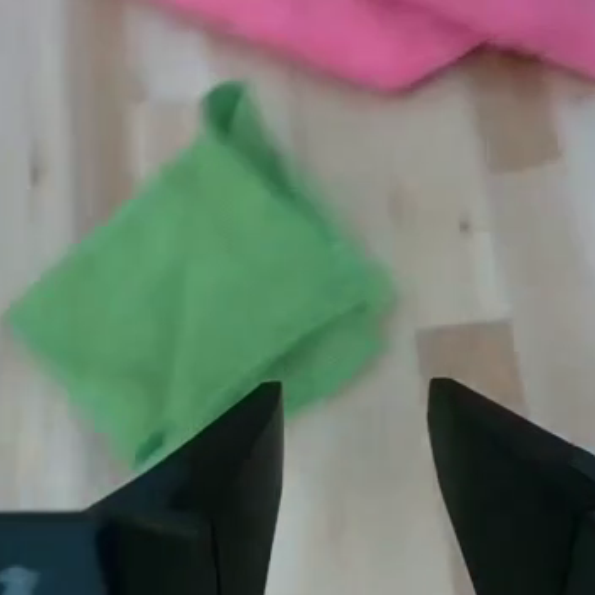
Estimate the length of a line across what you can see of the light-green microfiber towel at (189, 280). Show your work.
Real span ≈ 13.7 cm
Endpoints: (125, 205), (299, 408)
Span in pixels = √((299 − 125)² + (408 − 205)²) = 267 px
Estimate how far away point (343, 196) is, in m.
0.28
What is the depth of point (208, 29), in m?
0.31
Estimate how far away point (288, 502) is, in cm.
25.4
